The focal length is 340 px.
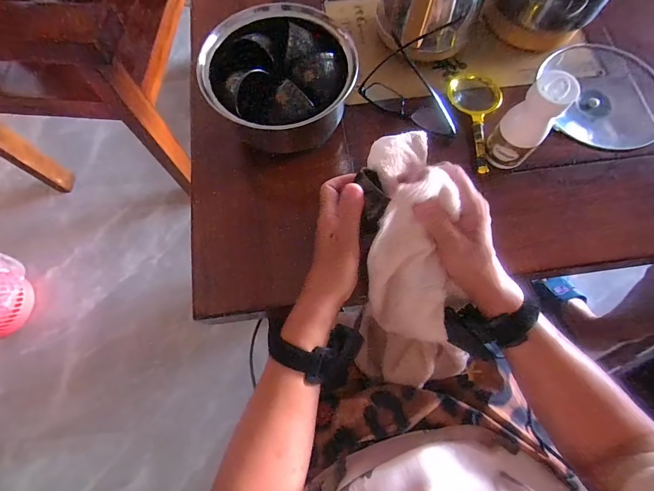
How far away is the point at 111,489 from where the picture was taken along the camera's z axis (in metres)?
0.903

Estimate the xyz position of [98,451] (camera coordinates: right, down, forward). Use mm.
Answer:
(-629, 566, 929)

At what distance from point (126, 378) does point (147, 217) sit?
50.9 centimetres

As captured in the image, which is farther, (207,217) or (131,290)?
(131,290)

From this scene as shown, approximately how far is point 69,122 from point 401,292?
1.542m

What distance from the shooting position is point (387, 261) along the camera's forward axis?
323 mm

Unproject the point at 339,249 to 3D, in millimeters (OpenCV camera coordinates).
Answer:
(11, 3, 318)

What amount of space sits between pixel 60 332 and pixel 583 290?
68.02 inches

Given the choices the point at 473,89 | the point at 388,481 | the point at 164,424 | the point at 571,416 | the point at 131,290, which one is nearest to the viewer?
the point at 388,481

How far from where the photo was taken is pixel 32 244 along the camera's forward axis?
1.108 m

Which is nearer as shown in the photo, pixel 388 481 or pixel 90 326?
pixel 388 481

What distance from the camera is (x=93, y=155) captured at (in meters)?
1.236

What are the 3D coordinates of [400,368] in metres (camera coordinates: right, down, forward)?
(0.102, 0.173, 0.471)

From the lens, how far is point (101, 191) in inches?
46.57

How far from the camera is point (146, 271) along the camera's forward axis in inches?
42.58

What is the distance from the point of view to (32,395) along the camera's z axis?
0.962 m

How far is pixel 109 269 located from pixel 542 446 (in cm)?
118.3

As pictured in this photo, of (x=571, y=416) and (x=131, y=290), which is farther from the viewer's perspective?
(x=131, y=290)

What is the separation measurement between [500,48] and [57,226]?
1.351 m

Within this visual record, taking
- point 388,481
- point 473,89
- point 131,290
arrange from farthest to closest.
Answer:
1. point 131,290
2. point 473,89
3. point 388,481

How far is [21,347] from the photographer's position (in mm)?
987

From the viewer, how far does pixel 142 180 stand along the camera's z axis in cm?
118.6

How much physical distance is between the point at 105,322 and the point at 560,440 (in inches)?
44.98
